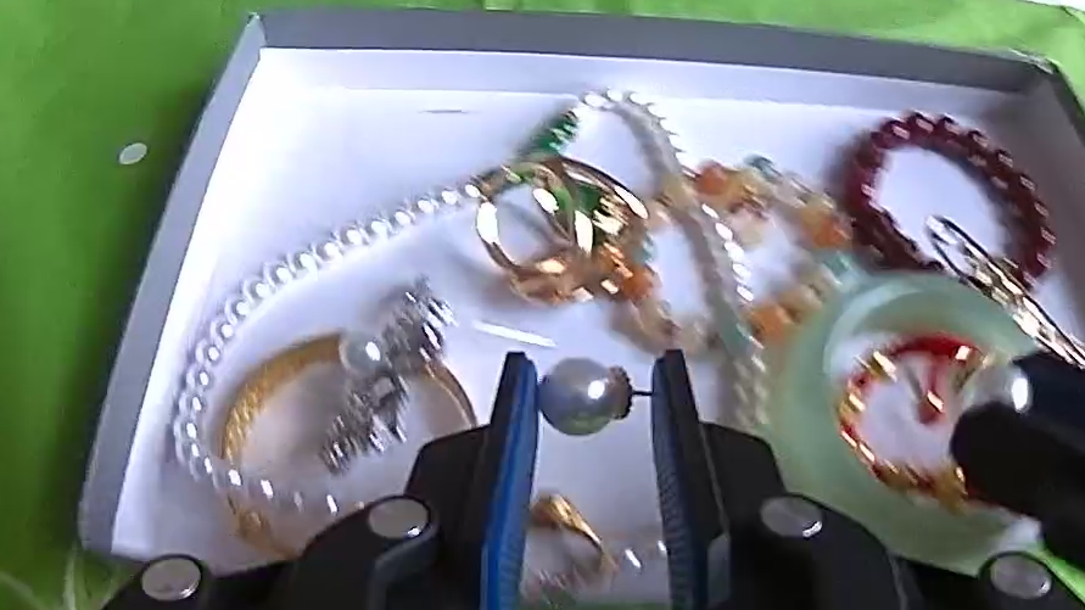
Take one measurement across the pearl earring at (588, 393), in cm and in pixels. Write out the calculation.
True size ≈ 1.3 cm
Edges: (588, 359), (588, 435)
Size in pixels = 435 − 359 = 76 px
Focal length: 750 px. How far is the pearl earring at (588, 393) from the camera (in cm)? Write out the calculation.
Distance from the camera = focal length × true size ÷ size in pixels = 750 × 1.3 ÷ 76 = 12.8 cm
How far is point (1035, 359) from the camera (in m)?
0.12
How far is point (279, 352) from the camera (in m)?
0.17
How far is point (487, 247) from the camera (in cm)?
19.7
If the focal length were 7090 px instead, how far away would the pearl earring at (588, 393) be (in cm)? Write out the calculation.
Distance from the camera = focal length × true size ÷ size in pixels = 7090 × 1.3 ÷ 76 = 121.3 cm
